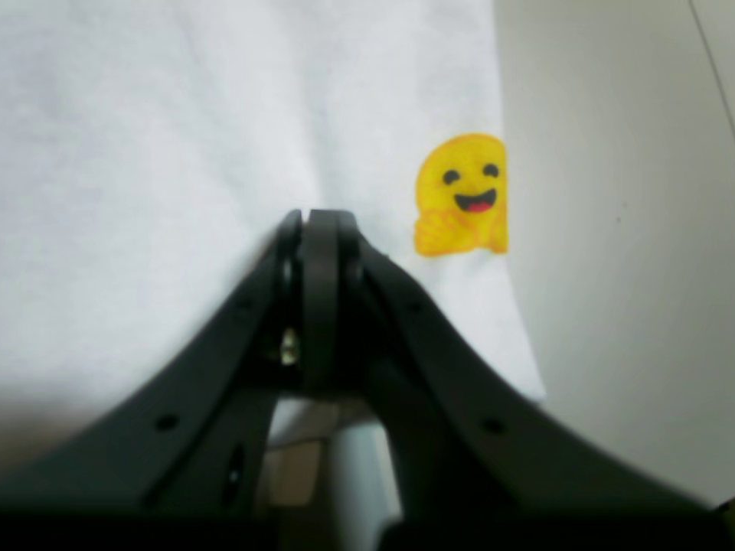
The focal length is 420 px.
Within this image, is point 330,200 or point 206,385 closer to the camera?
point 206,385

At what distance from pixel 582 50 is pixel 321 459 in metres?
0.165

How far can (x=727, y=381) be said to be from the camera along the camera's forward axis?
0.162 m

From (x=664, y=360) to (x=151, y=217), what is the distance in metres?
0.175

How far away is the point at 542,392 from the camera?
14.1 cm

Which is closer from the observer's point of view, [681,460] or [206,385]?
[206,385]

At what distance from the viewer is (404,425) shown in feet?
0.247

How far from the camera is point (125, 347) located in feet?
0.356

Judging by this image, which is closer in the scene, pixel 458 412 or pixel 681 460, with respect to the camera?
pixel 458 412

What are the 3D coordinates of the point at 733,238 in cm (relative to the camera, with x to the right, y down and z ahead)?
(13.6, -1.4, 16.9)

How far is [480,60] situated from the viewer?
0.463 ft

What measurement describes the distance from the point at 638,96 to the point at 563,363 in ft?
0.337

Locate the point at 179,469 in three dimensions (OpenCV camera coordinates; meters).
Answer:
(-0.024, 0.025, 0.052)

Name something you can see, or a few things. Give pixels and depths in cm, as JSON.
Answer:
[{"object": "cloth", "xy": [68, 154], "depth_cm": 10.7}, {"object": "smiley", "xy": [463, 194], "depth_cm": 13.9}]

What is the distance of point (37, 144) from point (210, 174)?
0.150 ft

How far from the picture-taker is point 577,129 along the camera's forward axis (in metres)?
0.154

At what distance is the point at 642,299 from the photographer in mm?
155

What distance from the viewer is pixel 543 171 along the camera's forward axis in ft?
0.488
